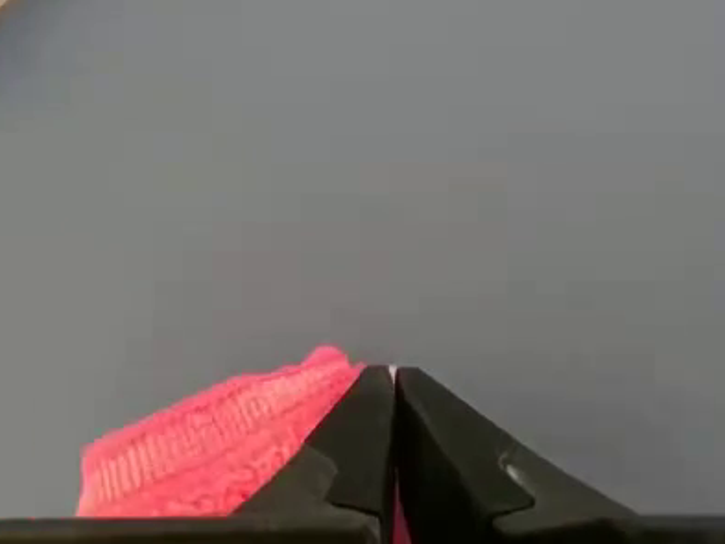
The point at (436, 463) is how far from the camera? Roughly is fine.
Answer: Around 3 inches.
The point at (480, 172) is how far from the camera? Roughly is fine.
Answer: Around 6 inches.
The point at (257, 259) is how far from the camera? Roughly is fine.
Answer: Around 6 inches.
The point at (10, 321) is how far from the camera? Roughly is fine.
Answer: Around 6 inches.
